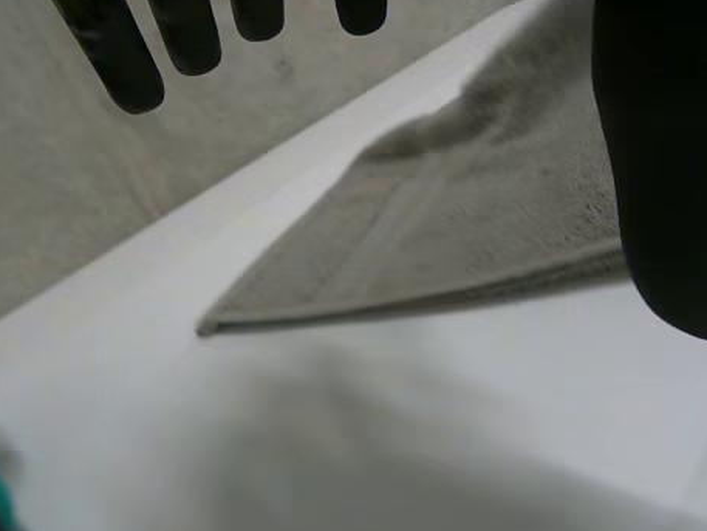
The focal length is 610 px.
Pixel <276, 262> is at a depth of 344 millimetres.
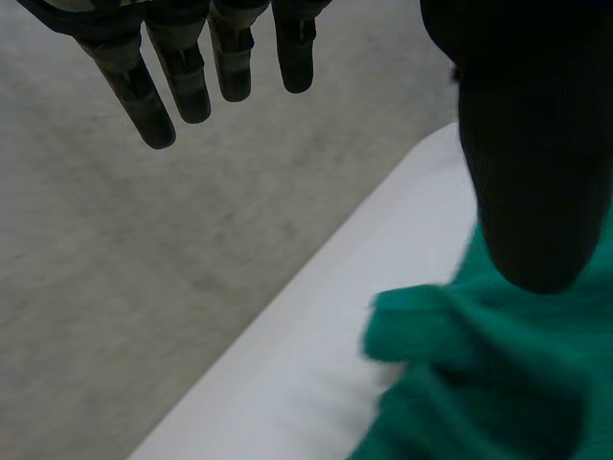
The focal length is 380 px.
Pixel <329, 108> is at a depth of 821 millimetres.
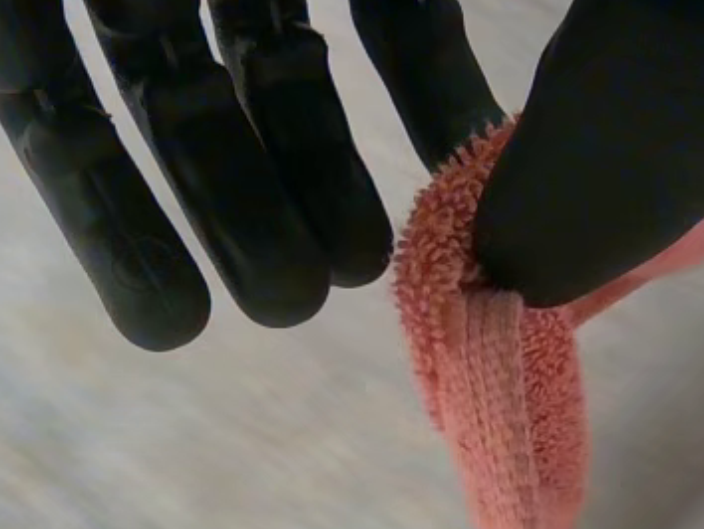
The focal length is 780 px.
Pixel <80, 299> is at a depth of 566 millimetres.
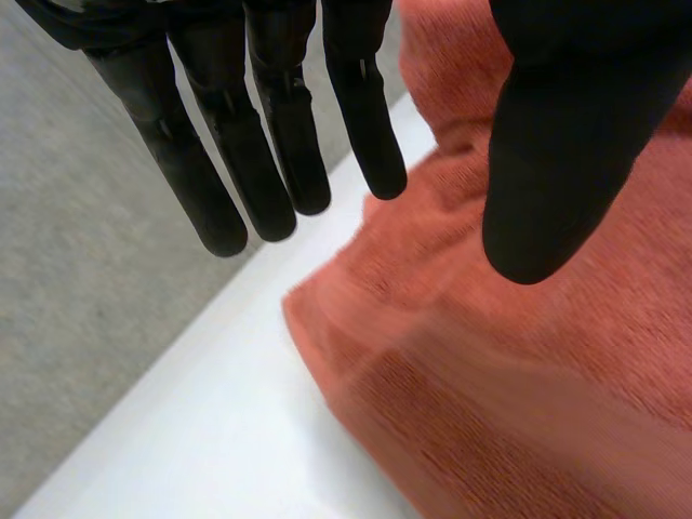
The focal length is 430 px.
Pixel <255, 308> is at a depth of 467 millimetres.
